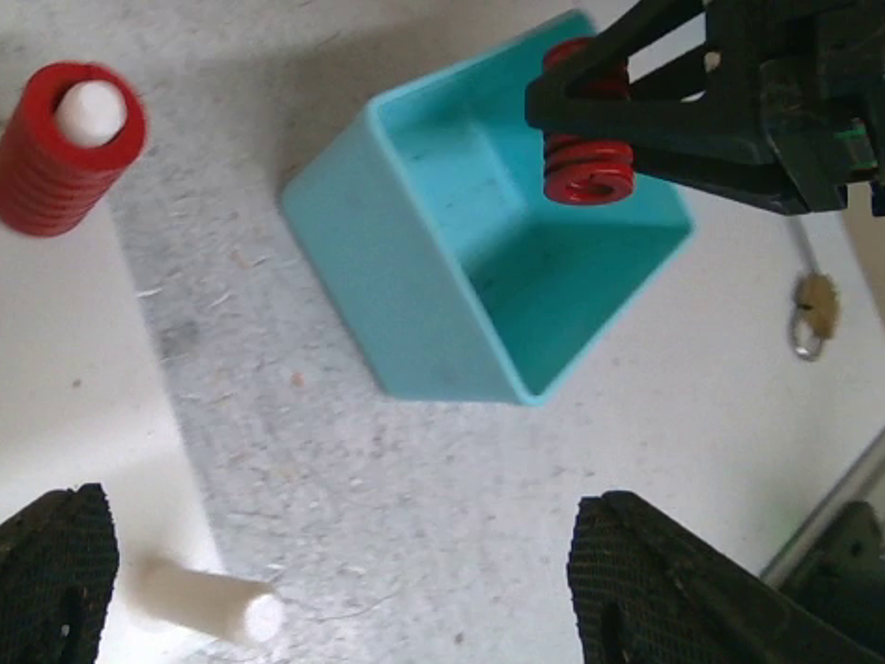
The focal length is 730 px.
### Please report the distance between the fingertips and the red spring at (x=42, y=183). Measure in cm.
12.4

